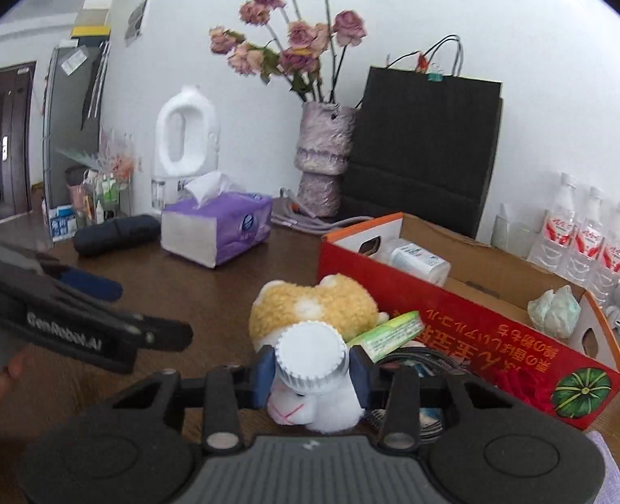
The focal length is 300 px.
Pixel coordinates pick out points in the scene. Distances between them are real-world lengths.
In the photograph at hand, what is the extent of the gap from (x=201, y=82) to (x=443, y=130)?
2.955 ft

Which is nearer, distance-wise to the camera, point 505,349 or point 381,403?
point 381,403

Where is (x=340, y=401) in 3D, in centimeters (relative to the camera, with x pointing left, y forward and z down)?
(-1.7, 15.0, 8.2)

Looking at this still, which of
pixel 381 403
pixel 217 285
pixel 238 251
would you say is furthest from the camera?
pixel 238 251

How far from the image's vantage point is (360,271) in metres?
0.269

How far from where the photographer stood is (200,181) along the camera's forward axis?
13.67 inches

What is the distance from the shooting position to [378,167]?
508mm

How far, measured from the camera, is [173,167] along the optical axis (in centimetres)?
43.0

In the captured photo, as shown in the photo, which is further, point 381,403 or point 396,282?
point 396,282

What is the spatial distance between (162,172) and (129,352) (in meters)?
0.390

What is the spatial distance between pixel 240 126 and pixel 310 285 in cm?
69.2

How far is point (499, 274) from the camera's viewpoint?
37.7cm

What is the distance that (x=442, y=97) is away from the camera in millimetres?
410

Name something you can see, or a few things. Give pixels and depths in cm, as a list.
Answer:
- crumpled pale green wad [556, 309]: 28.0 cm
- white packet [417, 258]: 35.5 cm
- green packet [388, 333]: 19.9 cm
- red cardboard box [493, 333]: 20.0 cm
- ribbed cap [312, 355]: 12.6 cm

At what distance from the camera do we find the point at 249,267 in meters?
0.368

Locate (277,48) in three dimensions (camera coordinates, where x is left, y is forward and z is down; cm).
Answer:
(7.2, 56.3, -46.2)

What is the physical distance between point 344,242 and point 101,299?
242 mm

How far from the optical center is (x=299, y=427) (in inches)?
6.56
